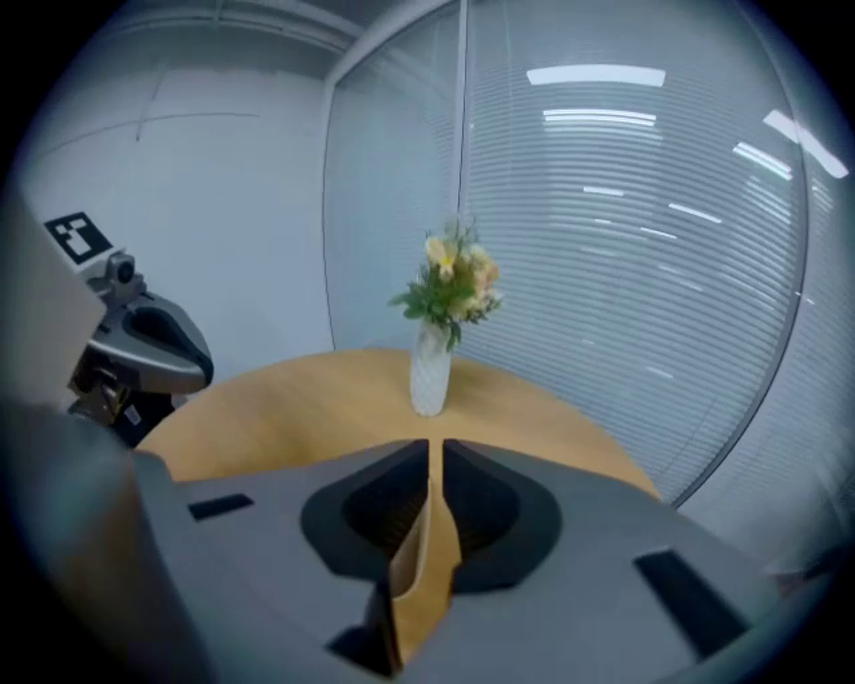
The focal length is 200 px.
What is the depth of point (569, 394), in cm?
53.5
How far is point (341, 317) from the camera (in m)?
1.359
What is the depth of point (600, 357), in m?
0.457
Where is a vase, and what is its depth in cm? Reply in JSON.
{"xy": [430, 366], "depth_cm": 34.4}
